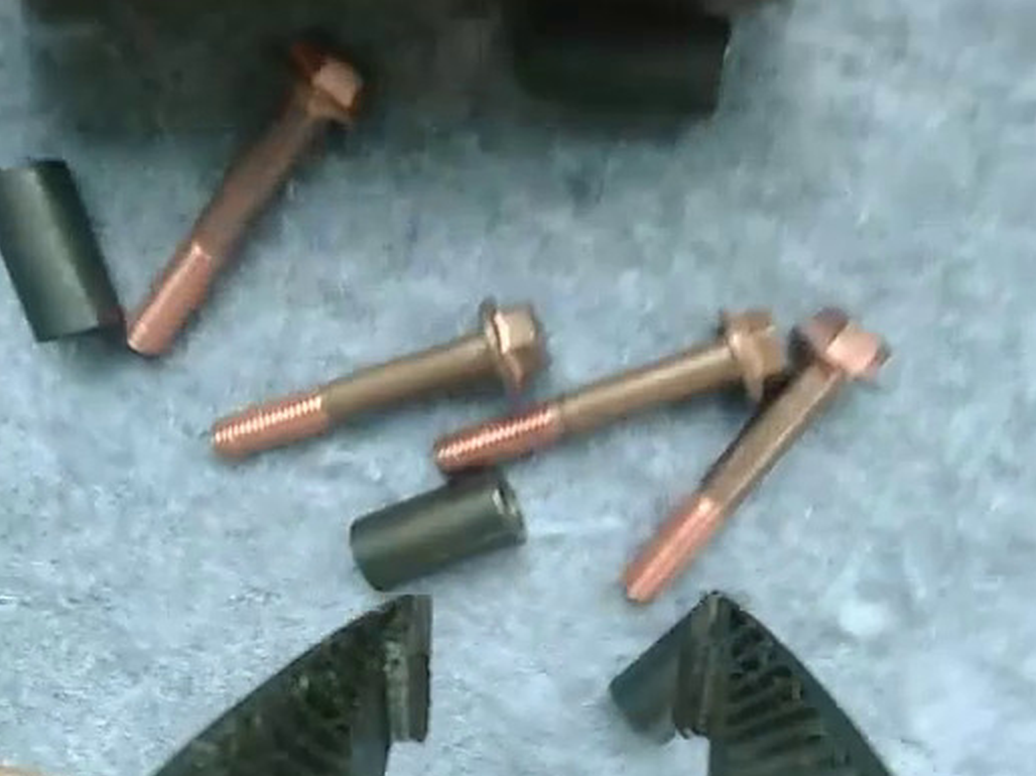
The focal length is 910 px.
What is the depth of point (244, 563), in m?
0.21
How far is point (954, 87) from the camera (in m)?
0.17
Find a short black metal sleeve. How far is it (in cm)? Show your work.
Pixel: (466, 519)
Edges: (423, 495), (448, 565)
Size in pixels = √((448 − 423)² + (565 − 495)²) = 74 px
Real size ≈ 1.6 cm
Distance from the camera = focal length × real size ÷ size in pixels = 910 × 1.6 ÷ 74 = 19.7 cm
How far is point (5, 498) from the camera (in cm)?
20.7
